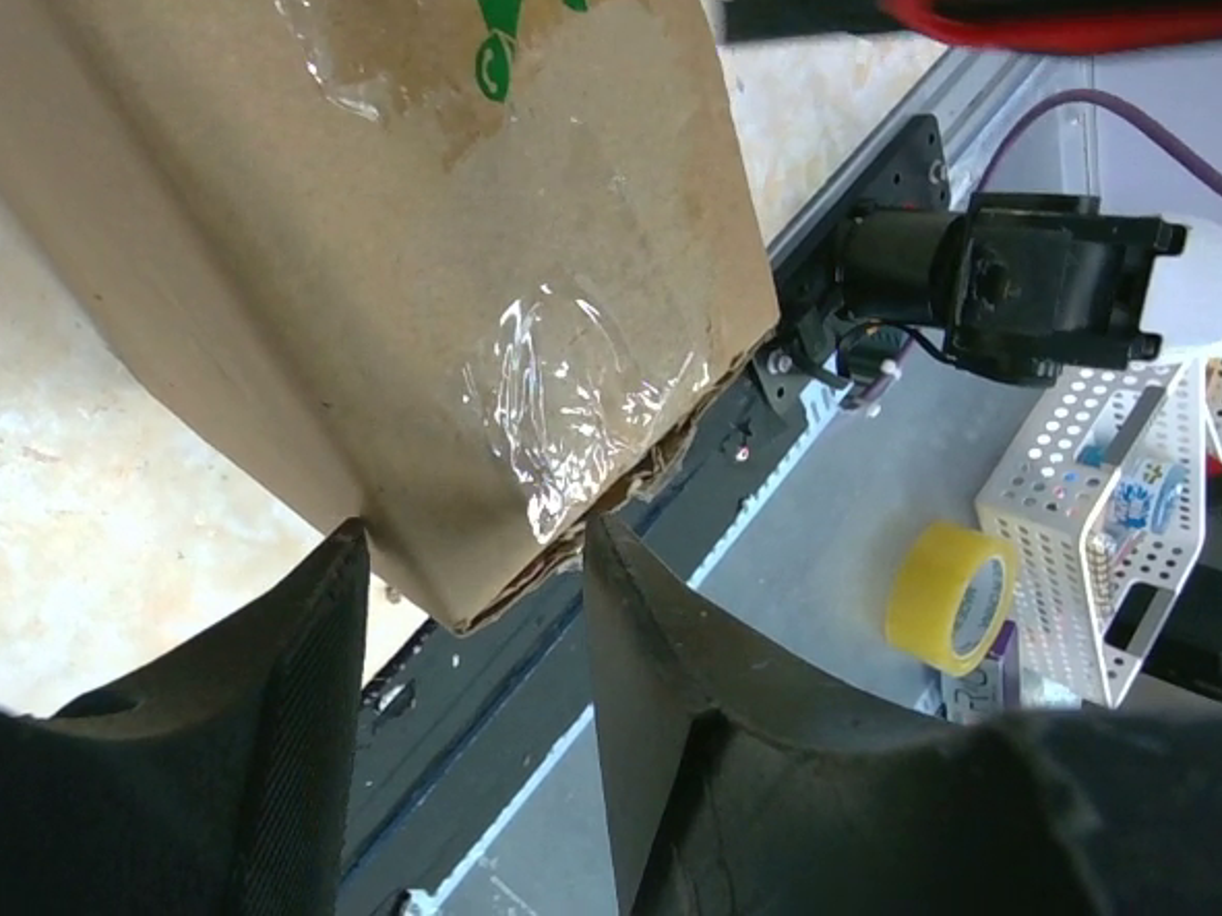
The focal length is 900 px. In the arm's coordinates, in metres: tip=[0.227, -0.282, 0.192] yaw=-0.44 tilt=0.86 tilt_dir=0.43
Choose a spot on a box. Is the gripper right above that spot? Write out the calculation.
Box: at (348, 141)
Where the gripper would land: (482, 535)
Offset right in the image ~ -0.024 m
Offset up in the image ~ 0.063 m
Image right, in the arm's axes = (cos(yaw), sin(yaw)) = (cos(-0.44), sin(-0.44)) = (0.905, -0.426)
Image up, in the arm's axes = (-sin(yaw), cos(yaw)) = (0.426, 0.905)
Move = offset right * image right + offset up * image up = -0.024 * (0.905, -0.426) + 0.063 * (0.426, 0.905) = (0.005, 0.067) m
Target = tip + move = (0.227, -0.282) + (0.005, 0.067) = (0.232, -0.215) m
Distance to move = sqrt(0.005**2 + 0.067**2) = 0.067 m
Lined up (within 0.02 m)? 0.067 >= 0.02, so no
